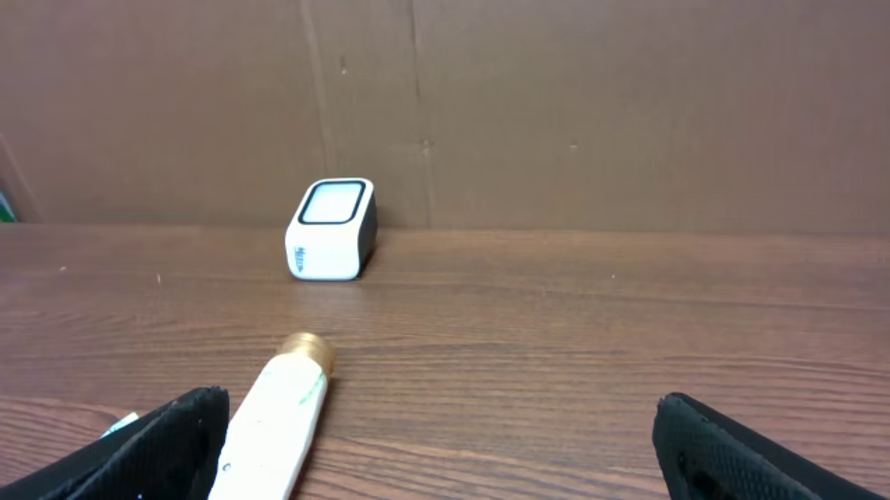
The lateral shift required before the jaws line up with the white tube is 111 millimeters left.
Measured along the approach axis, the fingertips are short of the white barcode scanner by 412 millimeters.
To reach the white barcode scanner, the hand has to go left.
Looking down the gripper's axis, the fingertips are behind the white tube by 153 millimeters.
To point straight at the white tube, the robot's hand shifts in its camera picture down.
